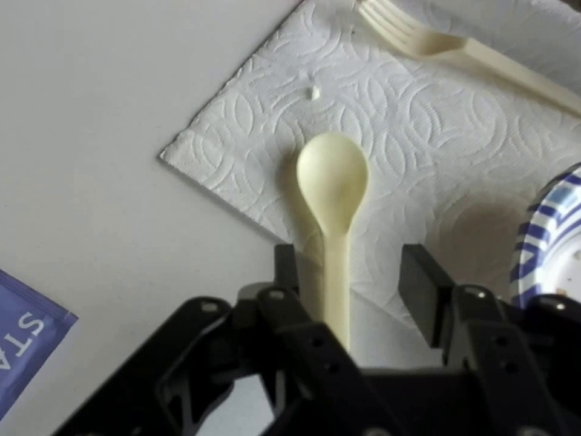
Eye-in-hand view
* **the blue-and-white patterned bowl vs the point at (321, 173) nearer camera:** The blue-and-white patterned bowl.
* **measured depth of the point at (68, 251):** 205 millimetres.
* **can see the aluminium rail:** NO.
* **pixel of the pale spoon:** (333, 175)
